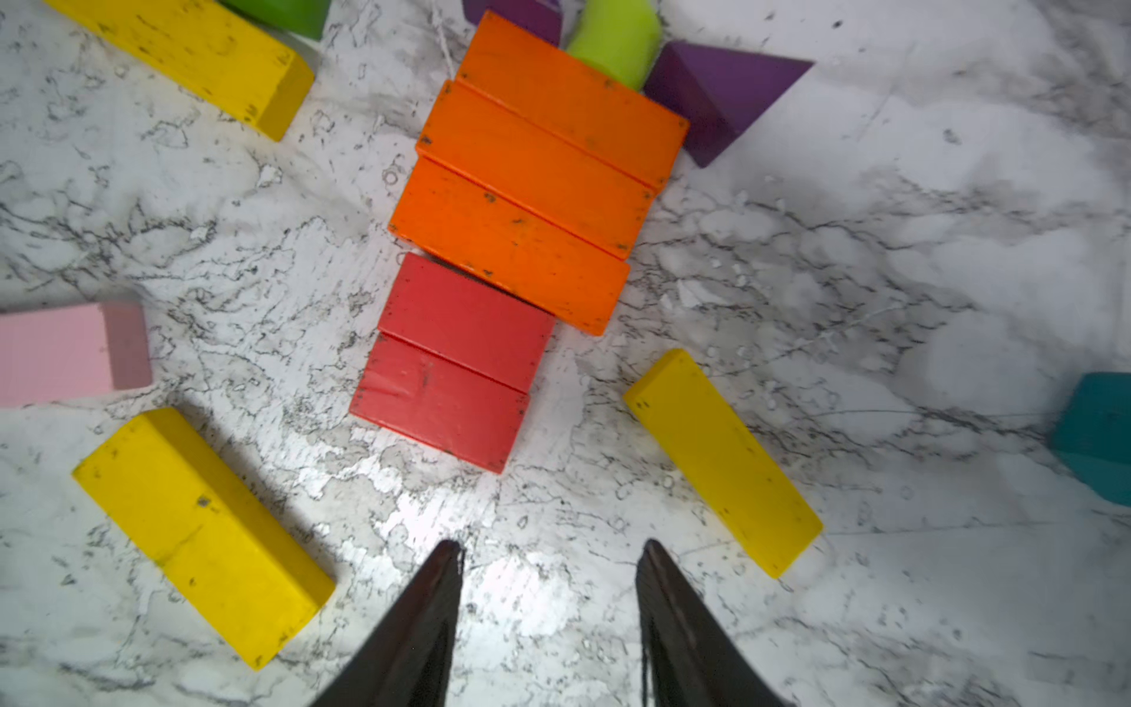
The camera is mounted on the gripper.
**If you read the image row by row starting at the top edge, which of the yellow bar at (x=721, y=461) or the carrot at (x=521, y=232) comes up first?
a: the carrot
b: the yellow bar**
a

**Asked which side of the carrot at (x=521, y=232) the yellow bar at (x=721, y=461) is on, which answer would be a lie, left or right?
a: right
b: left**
b

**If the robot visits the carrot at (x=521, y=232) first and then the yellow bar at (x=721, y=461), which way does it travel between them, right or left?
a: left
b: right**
b

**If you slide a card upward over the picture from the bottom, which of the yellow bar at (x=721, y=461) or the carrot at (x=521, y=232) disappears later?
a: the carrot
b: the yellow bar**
a

